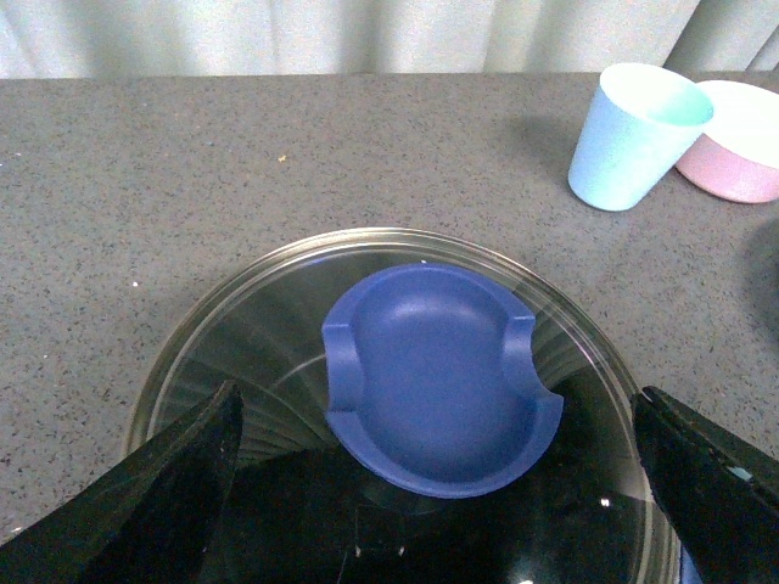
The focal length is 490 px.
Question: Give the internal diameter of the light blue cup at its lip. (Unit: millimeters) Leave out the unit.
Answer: 69

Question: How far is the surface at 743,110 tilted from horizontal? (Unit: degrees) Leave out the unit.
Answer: 59

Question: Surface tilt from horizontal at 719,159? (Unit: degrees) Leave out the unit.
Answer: 75

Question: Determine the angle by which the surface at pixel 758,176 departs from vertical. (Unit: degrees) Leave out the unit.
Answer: 13

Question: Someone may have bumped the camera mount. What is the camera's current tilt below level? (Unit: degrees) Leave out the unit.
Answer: 51

